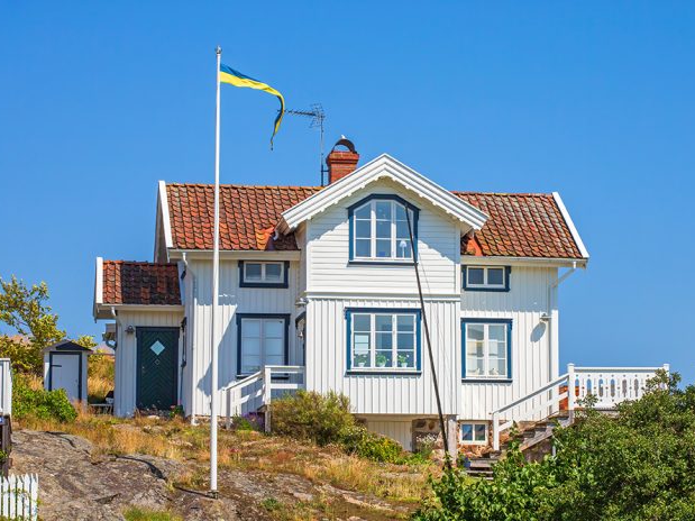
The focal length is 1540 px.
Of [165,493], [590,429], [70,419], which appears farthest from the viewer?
[70,419]

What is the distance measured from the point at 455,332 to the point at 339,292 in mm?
3258

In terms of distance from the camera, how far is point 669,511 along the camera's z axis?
21.9 meters

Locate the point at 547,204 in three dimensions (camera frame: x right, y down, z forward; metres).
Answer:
(5.81, -1.62, 44.63)

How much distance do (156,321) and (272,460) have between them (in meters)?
9.24

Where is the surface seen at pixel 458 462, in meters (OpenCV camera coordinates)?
(2.06, 3.73, 28.45)

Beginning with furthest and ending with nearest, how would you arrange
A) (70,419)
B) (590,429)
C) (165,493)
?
1. (70,419)
2. (165,493)
3. (590,429)

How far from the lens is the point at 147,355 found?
4359cm

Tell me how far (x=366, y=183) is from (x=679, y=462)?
18540 millimetres

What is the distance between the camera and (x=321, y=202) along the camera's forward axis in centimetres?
3998

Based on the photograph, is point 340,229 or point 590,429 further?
point 340,229

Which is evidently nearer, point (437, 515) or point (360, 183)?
point (437, 515)

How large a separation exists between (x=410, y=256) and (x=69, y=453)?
1140 cm

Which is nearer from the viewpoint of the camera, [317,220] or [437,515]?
[437,515]

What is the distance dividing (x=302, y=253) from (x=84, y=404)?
23.0ft

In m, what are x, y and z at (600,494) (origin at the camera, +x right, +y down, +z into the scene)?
(3.82, 3.54, 23.21)

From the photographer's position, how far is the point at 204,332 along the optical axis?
136ft

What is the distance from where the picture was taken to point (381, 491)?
33744mm

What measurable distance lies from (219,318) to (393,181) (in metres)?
6.00

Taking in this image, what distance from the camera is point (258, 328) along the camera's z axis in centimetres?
4171

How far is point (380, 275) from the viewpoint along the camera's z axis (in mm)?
40337

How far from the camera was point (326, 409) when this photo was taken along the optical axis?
38.4m

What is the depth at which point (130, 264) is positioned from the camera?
145 ft
